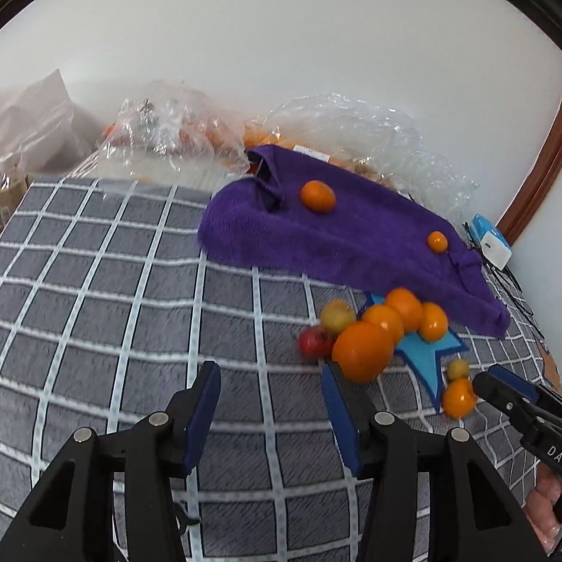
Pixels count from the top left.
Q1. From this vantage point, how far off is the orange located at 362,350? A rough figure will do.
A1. 15 cm

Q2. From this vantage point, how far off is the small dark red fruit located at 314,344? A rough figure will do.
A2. 16 cm

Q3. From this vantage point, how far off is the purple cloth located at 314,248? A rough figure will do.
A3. 21 cm

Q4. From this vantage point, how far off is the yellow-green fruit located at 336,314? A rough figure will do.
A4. 18 cm

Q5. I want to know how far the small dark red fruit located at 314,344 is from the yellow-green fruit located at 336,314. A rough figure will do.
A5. 3 cm

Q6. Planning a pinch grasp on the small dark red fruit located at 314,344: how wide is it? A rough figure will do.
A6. 2 cm

